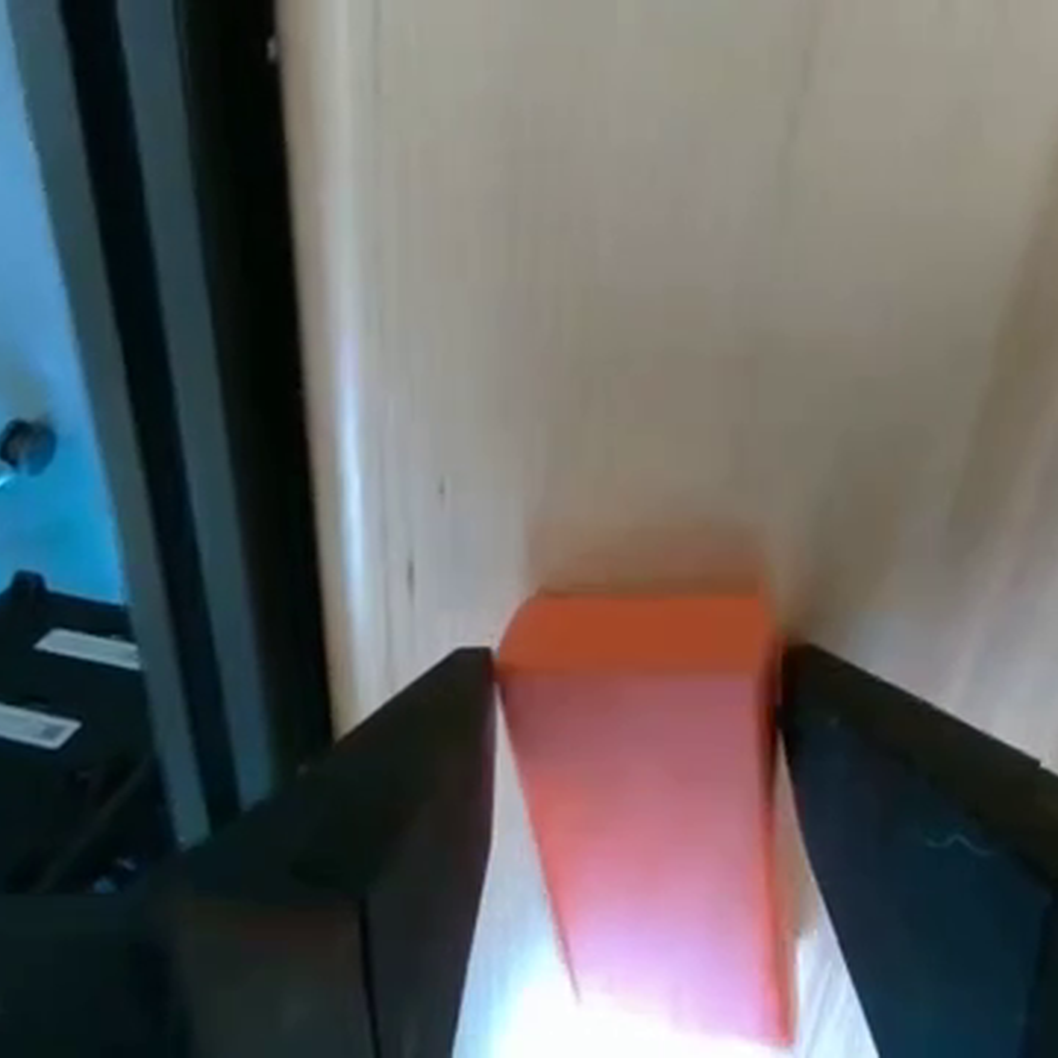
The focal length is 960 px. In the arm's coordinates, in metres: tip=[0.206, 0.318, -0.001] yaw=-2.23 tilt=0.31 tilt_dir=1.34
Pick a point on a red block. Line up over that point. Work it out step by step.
Red block: pixel (633, 771)
Spot straight below the gripper: (657, 692)
Error right in the image ≈ -0.001 m
Error up in the image ≈ -0.006 m
Image right, in the arm's axes = (cos(yaw), sin(yaw)) = (cos(-2.23), sin(-2.23)) = (-0.612, -0.790)
Image up, in the arm's axes = (-sin(yaw), cos(yaw)) = (0.790, -0.612)
Move = error right × image right + error up × image up = -0.001 × (-0.612, -0.790) + (-0.006) × (0.790, -0.612) = (-0.004, 0.004) m
Target = tip + move = (0.206, 0.318) + (-0.004, 0.004) = (0.202, 0.322) m
Length of the move = √((-0.004)² + 0.004²) = 0.006 m
Lined up already (within 0.02 m)? 0.006 < 0.02, so yes
